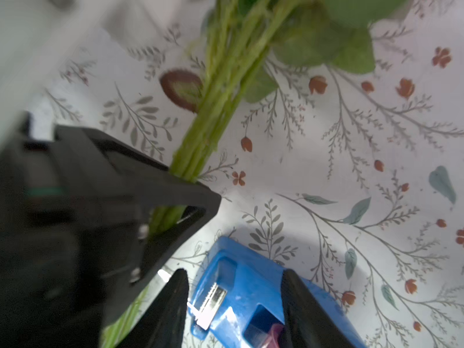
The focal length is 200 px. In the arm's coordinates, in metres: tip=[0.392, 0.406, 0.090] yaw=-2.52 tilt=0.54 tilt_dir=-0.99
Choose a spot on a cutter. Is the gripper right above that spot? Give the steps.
Cutter: at (211, 298)
Spot straight below the gripper: (234, 252)
Gap right in the image ~ -0.015 m
Gap up in the image ~ -0.024 m
Image right, in the arm's axes = (cos(yaw), sin(yaw)) = (cos(-2.52), sin(-2.52)) = (-0.813, -0.582)
Image up, in the arm's axes = (-sin(yaw), cos(yaw)) = (0.582, -0.813)
Move = gap right * image right + gap up * image up = -0.015 * (-0.813, -0.582) + (-0.024) * (0.582, -0.813) = (-0.002, 0.028) m
Target = tip + move = (0.392, 0.406) + (-0.002, 0.028) = (0.390, 0.434) m
Length of the move = sqrt((-0.002)**2 + 0.028**2) = 0.028 m
Lined up (within 0.02 m)? 0.028 >= 0.02, so no
